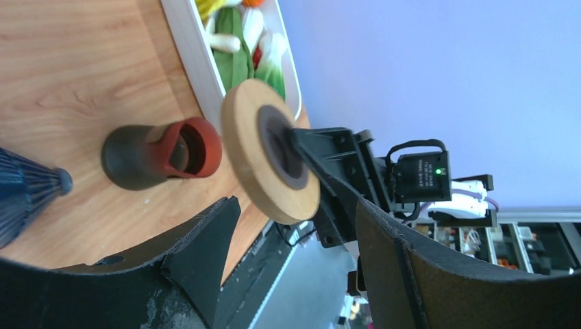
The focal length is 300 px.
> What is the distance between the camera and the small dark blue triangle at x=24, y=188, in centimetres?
About 24.0 cm from the camera.
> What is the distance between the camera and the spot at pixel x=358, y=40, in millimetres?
820 mm, roughly.
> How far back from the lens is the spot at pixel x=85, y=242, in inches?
About 13.7 in from the camera.
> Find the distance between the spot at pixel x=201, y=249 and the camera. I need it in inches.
Approximately 3.9 in.
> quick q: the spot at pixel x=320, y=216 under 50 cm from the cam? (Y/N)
Y
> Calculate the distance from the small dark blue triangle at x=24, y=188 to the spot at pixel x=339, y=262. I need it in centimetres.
I'd say 93.7 cm.
